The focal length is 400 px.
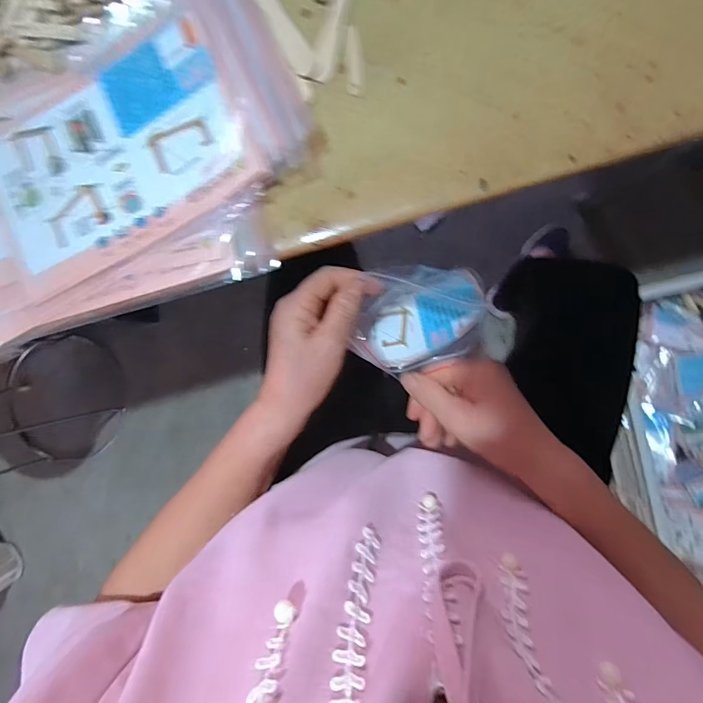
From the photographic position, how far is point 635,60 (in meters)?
0.26

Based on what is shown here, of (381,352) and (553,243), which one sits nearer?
(381,352)

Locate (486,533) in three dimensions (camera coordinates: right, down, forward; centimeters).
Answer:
(9.4, 12.6, 27.5)

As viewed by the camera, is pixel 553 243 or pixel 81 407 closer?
pixel 553 243

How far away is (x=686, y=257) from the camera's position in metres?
0.94

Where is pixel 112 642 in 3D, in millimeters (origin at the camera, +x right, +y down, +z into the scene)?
(-126, 153, 208)

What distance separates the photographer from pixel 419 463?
314 mm

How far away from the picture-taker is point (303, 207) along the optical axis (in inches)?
11.21

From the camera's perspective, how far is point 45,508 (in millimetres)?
1140

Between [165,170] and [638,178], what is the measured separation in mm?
1064

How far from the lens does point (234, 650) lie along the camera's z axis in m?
0.19

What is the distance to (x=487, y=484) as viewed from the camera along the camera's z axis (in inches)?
12.09

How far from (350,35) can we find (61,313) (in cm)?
29.8

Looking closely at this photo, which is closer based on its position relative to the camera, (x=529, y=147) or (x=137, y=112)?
(x=529, y=147)

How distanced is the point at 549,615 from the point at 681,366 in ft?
2.66

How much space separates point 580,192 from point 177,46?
0.97 meters

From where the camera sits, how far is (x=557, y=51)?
10.31 inches

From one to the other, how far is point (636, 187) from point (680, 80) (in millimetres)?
849

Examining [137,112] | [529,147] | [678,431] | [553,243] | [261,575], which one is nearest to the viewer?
[261,575]

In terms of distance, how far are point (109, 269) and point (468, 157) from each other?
27.5cm

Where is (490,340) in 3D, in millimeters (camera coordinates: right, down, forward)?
(349, -27, 996)

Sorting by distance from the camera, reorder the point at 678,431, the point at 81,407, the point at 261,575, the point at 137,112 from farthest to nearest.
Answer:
the point at 81,407, the point at 678,431, the point at 137,112, the point at 261,575

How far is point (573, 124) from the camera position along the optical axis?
0.859 feet
